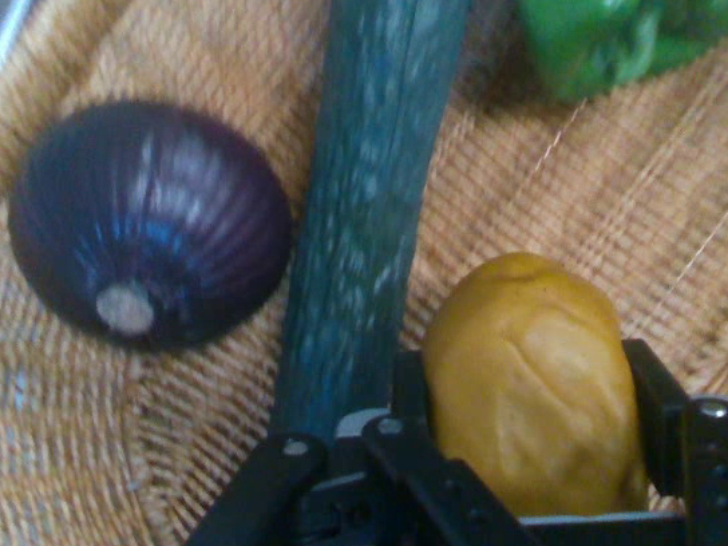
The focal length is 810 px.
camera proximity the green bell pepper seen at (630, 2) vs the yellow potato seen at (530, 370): The yellow potato.
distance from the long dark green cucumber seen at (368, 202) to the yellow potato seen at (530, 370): 8.3 centimeters.
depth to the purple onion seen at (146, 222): 21.3 centimeters.
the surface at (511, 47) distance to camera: 26.8 centimeters.
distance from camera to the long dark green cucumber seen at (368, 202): 22.3 centimeters.
